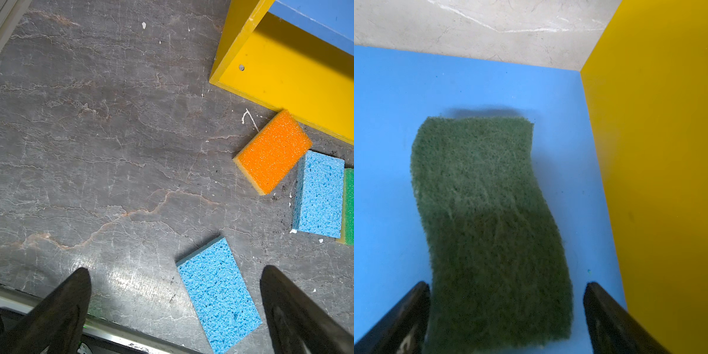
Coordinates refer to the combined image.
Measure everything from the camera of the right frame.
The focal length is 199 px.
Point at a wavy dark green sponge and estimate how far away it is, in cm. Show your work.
Position in the image: (483, 199)
Endpoints: (426, 237), (558, 227)
Apparent size = sqrt((558 - 426)^2 + (237 - 227)^2) = 132 px
Physical size ≈ 6.5 cm
Distance = focal length * physical size / apparent size = 199 * 6.5 / 132 = 9.8 cm
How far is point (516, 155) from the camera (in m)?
0.116
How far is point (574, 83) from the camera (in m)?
0.170
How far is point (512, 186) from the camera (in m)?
0.108
